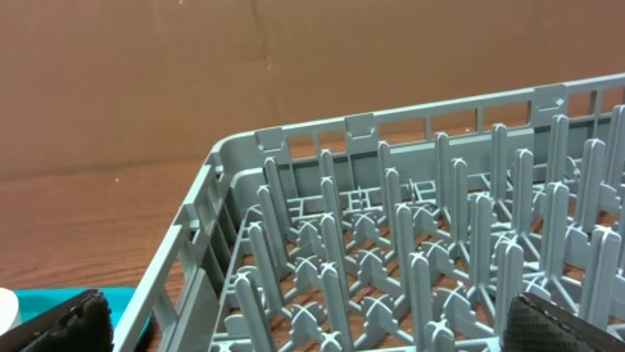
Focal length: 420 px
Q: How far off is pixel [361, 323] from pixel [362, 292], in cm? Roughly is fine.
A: Around 3 centimetres, point to point.
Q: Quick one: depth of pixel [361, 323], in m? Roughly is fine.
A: That's 0.32 metres.
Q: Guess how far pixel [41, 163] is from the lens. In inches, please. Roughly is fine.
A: Close to 28 inches.
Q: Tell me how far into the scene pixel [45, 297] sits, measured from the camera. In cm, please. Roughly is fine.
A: Close to 40 centimetres.
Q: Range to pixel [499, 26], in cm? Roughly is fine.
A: Looks like 54 centimetres.
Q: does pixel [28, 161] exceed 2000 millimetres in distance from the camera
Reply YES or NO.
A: NO.
